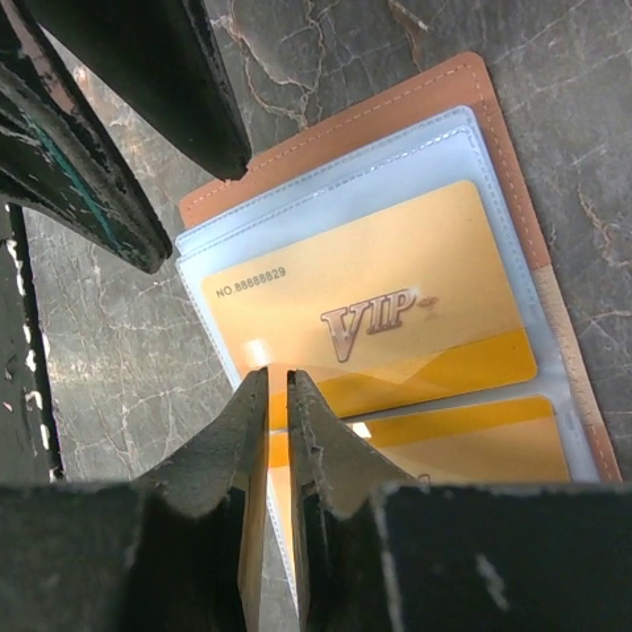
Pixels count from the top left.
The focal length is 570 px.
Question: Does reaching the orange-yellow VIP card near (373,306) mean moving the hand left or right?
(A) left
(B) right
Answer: (B) right

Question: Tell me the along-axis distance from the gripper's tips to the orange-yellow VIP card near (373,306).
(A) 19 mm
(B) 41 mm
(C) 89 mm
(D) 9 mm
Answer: (A) 19 mm

